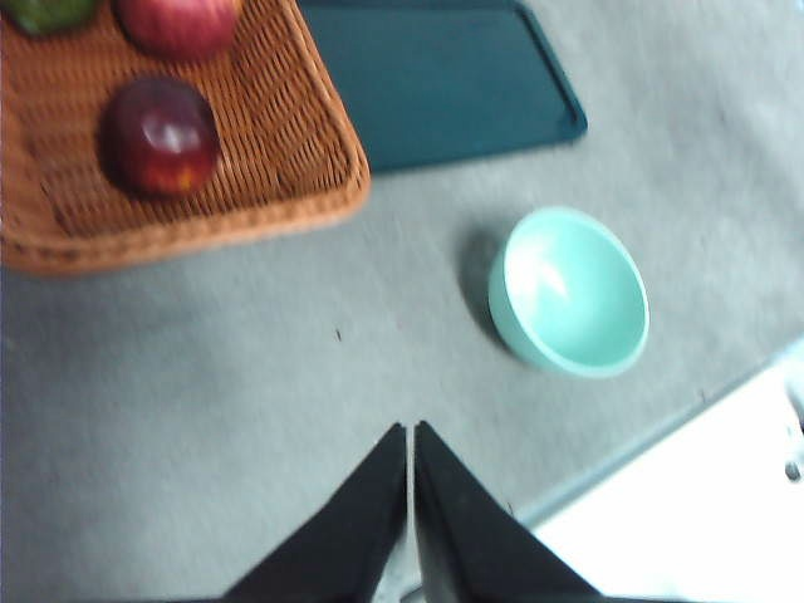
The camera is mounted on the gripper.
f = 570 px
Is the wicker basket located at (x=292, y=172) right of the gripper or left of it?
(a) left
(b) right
a
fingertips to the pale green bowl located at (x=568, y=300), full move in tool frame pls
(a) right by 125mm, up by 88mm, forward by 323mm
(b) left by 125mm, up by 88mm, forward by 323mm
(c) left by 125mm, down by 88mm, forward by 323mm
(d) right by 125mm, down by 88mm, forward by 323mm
d
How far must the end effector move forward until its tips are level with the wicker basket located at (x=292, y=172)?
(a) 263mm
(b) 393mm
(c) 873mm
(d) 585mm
a
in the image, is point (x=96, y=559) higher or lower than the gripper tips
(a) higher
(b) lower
b
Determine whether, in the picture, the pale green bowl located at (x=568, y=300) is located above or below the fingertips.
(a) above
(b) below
a
